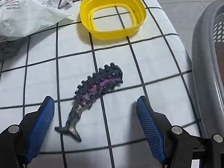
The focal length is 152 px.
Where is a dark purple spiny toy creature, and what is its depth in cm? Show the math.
Pixel: (95, 91)
Edge pixels: (64, 135), (114, 63)
Size in the image = √((114 - 64)² + (135 - 63)²) = 88 px
Actual size ≈ 7.5 cm
Distance = focal length × actual size / size in the image = 152 × 7.5 / 88 = 13.0 cm
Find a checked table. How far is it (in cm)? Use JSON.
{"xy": [35, 84], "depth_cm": 14.4}
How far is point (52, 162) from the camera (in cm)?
10.3
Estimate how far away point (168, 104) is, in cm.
11.3
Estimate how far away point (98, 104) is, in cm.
12.5
